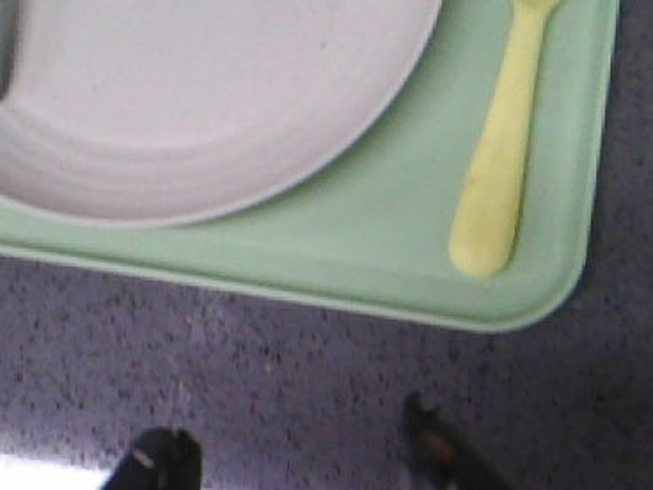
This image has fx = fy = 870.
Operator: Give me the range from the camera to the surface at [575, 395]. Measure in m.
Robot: ~0.315 m
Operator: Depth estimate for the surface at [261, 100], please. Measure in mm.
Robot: ~334 mm
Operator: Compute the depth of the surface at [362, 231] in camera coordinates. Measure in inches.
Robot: ~12.8 in
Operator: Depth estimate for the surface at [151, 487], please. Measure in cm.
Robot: ~9.3 cm
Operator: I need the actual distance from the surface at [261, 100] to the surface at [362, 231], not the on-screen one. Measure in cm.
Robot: ~6.4 cm
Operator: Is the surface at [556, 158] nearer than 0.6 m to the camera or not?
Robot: yes
